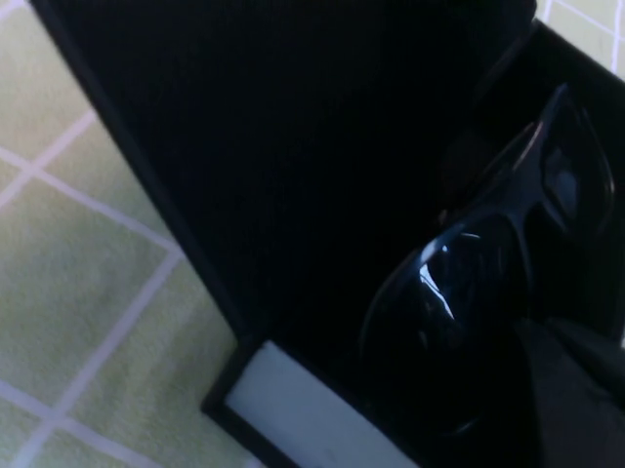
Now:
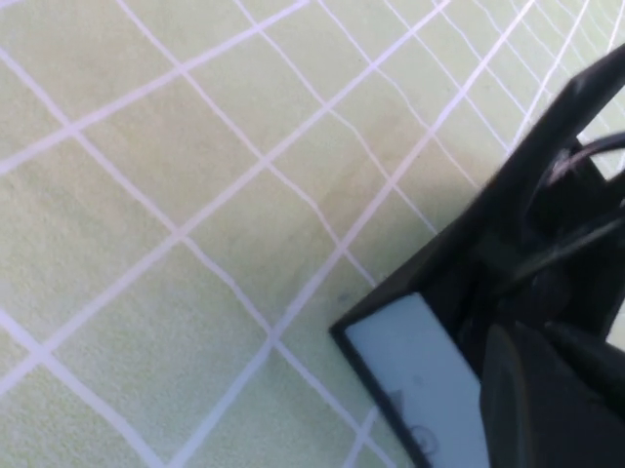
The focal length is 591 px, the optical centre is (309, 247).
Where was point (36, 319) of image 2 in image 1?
out of view
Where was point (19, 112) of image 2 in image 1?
out of view
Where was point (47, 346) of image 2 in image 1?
out of view
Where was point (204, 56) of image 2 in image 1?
[64, 136]
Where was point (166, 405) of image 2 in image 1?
out of view
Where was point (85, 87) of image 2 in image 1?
out of view
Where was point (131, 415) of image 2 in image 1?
out of view
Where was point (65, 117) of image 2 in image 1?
out of view
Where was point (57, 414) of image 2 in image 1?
out of view
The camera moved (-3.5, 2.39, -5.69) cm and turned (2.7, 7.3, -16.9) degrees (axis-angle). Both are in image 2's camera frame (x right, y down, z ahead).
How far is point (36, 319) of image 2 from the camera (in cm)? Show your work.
Same point in image 1: out of view, so can't triangulate
Depth by eye: about 13.3 cm
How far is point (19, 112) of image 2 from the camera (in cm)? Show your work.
Same point in image 1: out of view, so can't triangulate
Depth by eye: about 15.2 cm
